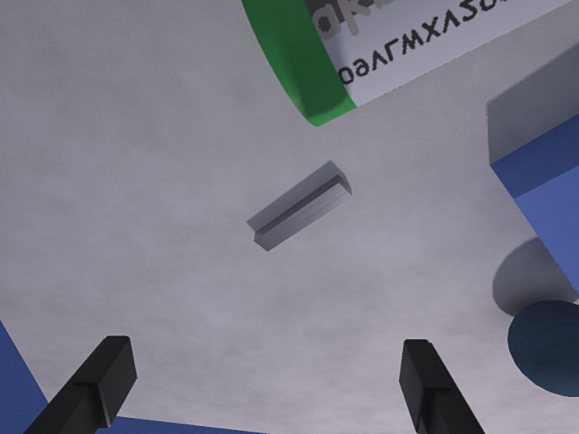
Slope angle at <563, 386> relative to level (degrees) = 24
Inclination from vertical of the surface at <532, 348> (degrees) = 14
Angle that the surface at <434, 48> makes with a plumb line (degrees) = 57
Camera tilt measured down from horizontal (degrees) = 50
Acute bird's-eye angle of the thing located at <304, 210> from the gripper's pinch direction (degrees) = 42
